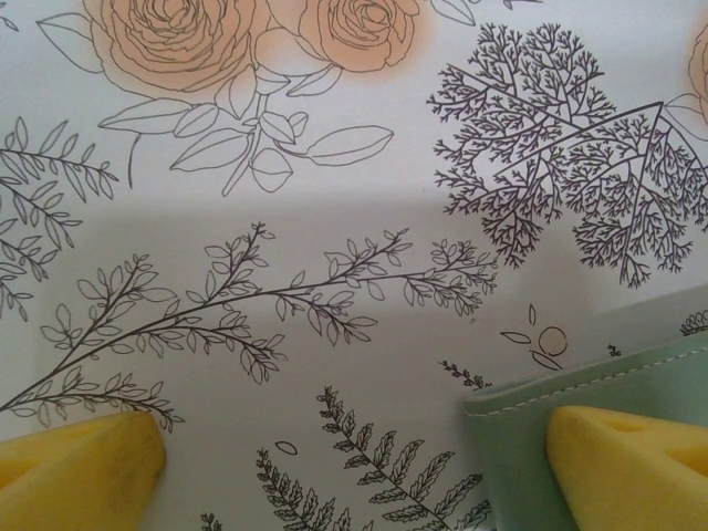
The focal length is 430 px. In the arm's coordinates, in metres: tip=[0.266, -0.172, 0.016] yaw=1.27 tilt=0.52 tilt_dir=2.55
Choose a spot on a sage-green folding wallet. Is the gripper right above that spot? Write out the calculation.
Sage-green folding wallet: at (659, 382)
Where the gripper would land: (362, 416)
Offset right in the image ~ 0.065 m
Offset up in the image ~ 0.008 m
Image right, in the arm's axes = (cos(yaw), sin(yaw)) = (cos(1.27), sin(1.27)) = (0.296, 0.955)
Image up, in the arm's axes = (-sin(yaw), cos(yaw)) = (-0.955, 0.296)
Move = offset right * image right + offset up * image up = 0.065 * (0.296, 0.955) + 0.008 * (-0.955, 0.296) = (0.012, 0.064) m
Goal = tip + move = (0.266, -0.172) + (0.012, 0.064) = (0.278, -0.108) m
Length of the move = sqrt(0.012**2 + 0.064**2) = 0.065 m
Lined up (within 0.02 m)? 0.065 >= 0.02, so no
